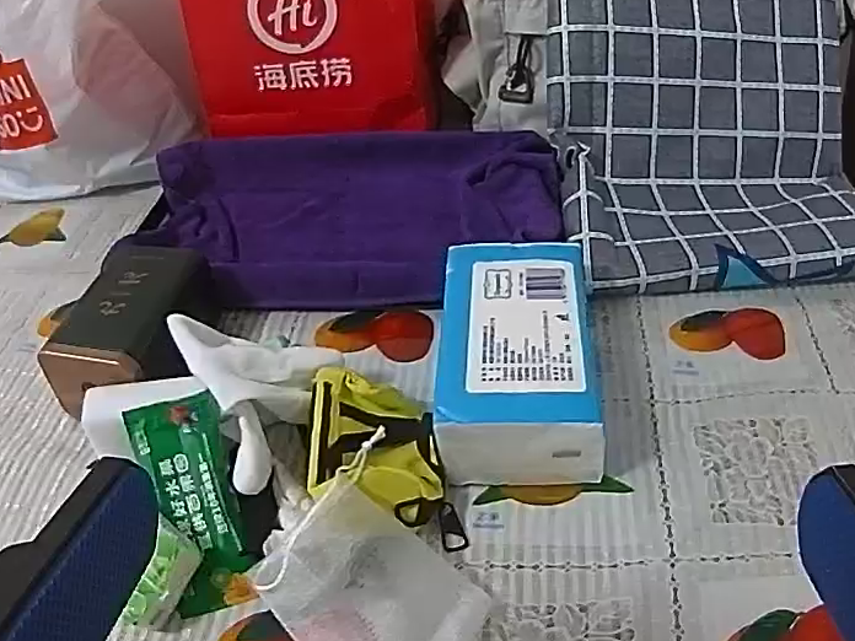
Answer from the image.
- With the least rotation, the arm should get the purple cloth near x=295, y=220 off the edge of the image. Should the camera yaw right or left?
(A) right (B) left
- (A) right
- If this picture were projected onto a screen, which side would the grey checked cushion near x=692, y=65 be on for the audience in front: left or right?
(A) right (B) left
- (A) right
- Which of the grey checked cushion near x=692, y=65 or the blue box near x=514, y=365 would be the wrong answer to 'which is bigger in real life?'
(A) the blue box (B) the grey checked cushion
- (A) the blue box
